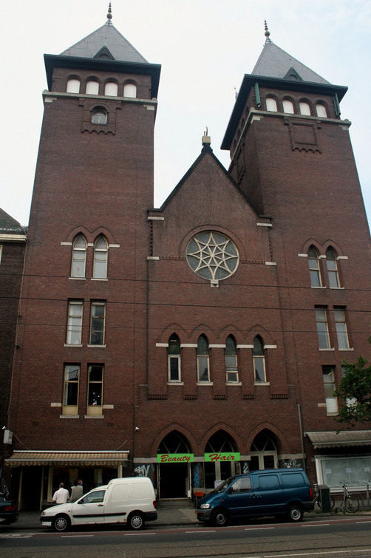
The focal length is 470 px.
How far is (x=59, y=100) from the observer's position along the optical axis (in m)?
32.8

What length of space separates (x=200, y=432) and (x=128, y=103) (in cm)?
2256

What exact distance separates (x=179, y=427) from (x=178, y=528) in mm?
7933

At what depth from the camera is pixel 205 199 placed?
1208 inches

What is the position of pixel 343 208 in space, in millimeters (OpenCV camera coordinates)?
(10908, -4903, 32673)

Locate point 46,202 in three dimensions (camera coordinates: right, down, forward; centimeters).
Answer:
(-860, -470, 2936)

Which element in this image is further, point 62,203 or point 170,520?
point 62,203

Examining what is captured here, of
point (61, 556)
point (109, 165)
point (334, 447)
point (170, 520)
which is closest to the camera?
point (61, 556)

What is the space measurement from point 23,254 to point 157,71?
1694 centimetres

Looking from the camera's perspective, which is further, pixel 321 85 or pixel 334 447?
pixel 321 85

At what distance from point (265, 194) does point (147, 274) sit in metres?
10.4

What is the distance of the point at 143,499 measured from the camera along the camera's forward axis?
17.5 metres

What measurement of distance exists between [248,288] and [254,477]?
12660 millimetres

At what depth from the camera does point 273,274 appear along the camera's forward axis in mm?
29442

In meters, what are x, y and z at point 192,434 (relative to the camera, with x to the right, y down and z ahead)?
(0.37, 8.22, 24.87)

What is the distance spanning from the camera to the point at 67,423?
80.1ft

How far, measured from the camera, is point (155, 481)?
24.2m

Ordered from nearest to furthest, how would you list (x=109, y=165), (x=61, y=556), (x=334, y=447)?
(x=61, y=556) → (x=334, y=447) → (x=109, y=165)

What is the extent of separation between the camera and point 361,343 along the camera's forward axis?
2876 centimetres

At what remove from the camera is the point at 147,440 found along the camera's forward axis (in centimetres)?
2447

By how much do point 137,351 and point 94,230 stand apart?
26.4 feet

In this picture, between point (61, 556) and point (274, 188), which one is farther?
point (274, 188)

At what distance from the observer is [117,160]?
31.4 metres
